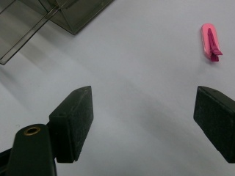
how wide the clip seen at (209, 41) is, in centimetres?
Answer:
1.6 cm or so.
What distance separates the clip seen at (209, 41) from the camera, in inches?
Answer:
Its depth is about 6.6 in.
